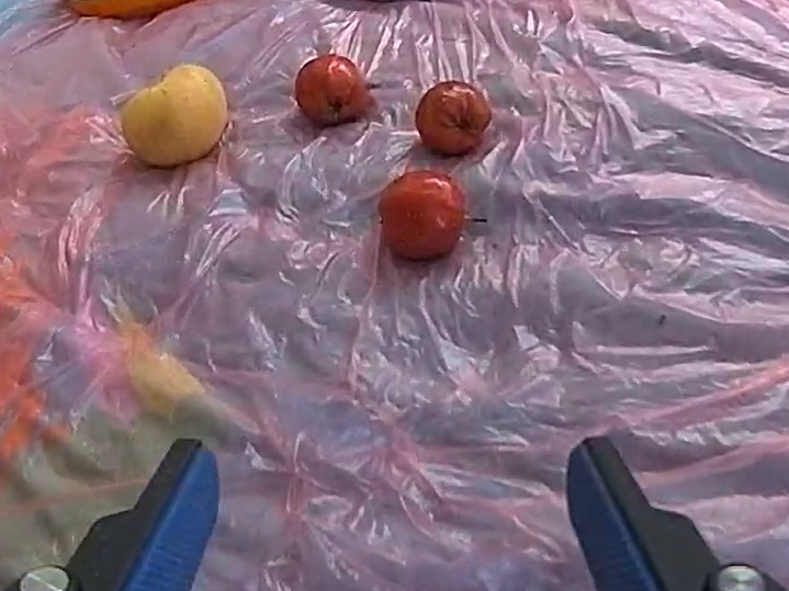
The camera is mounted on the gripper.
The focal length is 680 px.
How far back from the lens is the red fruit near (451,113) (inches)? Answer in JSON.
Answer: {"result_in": 10.8}
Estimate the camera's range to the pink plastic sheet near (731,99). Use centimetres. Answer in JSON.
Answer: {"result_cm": 27.5}
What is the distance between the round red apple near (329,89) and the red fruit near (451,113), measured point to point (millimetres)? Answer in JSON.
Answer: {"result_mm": 65}
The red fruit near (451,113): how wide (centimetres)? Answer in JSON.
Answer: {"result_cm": 3.2}
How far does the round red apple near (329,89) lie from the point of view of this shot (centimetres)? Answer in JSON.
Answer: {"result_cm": 30.5}
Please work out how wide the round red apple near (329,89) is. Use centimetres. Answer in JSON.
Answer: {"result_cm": 3.4}
